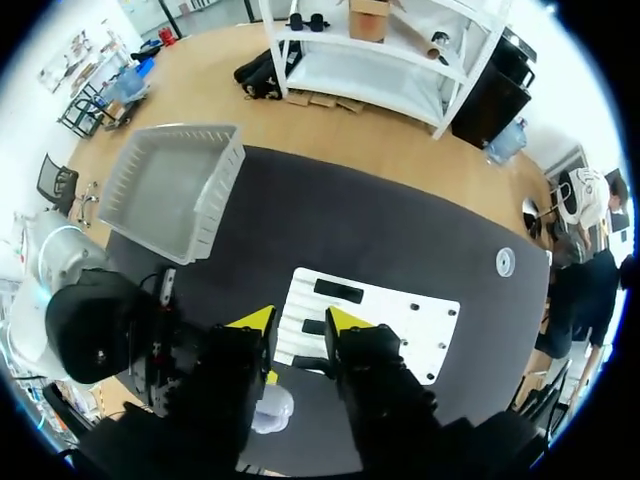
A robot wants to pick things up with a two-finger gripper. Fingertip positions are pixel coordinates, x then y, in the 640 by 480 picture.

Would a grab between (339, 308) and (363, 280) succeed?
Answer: Yes

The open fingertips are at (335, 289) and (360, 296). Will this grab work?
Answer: No

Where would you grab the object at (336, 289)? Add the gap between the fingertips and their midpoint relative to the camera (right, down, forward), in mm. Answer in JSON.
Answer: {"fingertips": [[333, 304], [340, 276]], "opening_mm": 42, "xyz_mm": [43, 84, 301]}

